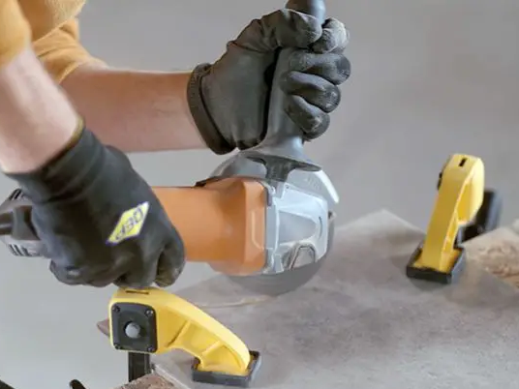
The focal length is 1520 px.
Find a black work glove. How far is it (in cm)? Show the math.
Position in the image: (100, 220)
Edges: (43, 166), (171, 284)
Apparent size = √((171 − 43)² + (284 − 166)²) = 174 px
Actual size ≈ 14.8 cm
Distance from the camera = focal length × actual size / apparent size = 1520 × 14.8 / 174 = 129.3 cm
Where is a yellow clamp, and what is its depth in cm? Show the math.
Position in the image: (180, 333)
Edges: (111, 302), (256, 369)
Apparent size = √((256 − 111)² + (369 − 302)²) = 160 px
Actual size ≈ 14.7 cm
Distance from the camera = focal length × actual size / apparent size = 1520 × 14.7 / 160 = 139.7 cm
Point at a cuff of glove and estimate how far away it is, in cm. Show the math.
Position in the image: (204, 112)
Edges: (193, 70), (217, 154)
Apparent size = √((217 − 193)² + (154 − 70)²) = 87 px
Actual size ≈ 8.9 cm
Distance from the camera = focal length × actual size / apparent size = 1520 × 8.9 / 87 = 155.5 cm
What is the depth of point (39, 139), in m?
1.228
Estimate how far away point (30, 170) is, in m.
1.242
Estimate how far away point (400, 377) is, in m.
1.412
